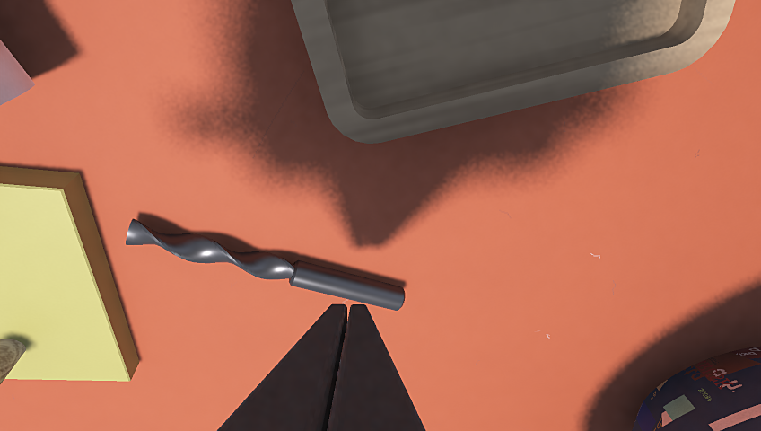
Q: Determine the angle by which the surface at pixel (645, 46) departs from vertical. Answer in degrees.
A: 0°.
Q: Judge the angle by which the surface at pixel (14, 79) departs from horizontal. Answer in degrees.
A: 78°.
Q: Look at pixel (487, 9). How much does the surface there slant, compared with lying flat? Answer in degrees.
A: 0°.
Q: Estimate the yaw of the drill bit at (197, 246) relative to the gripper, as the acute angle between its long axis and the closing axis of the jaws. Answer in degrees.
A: 23°.
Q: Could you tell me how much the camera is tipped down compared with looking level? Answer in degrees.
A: 54°.
